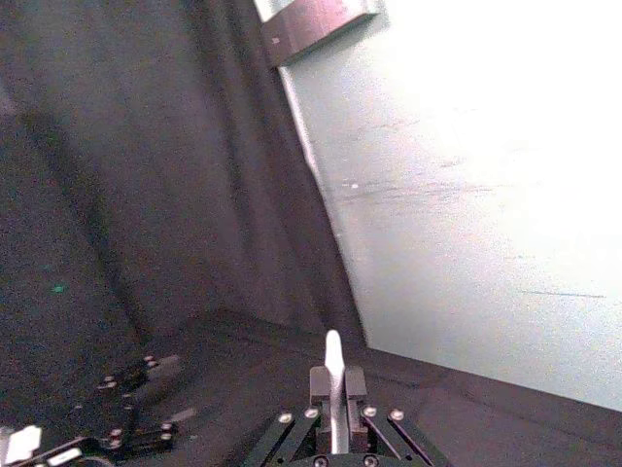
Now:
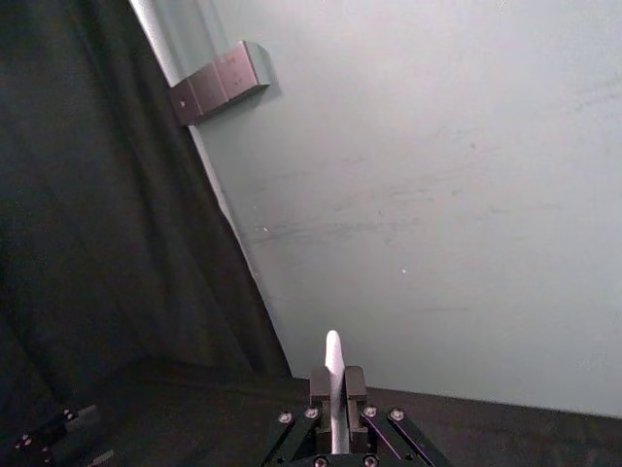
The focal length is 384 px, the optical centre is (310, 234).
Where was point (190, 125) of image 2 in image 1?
[282, 66]
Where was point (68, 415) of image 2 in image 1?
[150, 362]
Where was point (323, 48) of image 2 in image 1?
out of view
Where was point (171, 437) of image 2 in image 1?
[249, 395]
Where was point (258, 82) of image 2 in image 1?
[364, 10]
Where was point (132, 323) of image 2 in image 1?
[211, 272]
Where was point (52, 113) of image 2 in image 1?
[144, 48]
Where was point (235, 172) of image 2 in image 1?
[326, 120]
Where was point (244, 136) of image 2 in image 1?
[340, 78]
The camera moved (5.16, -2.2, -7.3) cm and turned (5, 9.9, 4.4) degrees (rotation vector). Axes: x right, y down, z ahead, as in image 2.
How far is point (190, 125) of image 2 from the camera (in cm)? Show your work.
Same point in image 1: (282, 66)
Lens distortion: small
Corrected for the turn = (282, 66) rotated by (-5, -9.9, -4.4) degrees = (204, 105)
Parallax in y = 105 - 125 = -20 px
Pixels from centre = 105 - 234 = -129 px
Depth = (focal length * move down - pixels from centre * move ahead) / parallax = (384 * (-2.2) - (-129) * (-7.3)) / (-20) = (-844.8 - 941.7) / (-20) = -1786.5 / (-20) = 89.3 cm
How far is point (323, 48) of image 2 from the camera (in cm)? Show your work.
Same point in image 1: out of view, so can't triangulate
Depth: about 68.7 cm
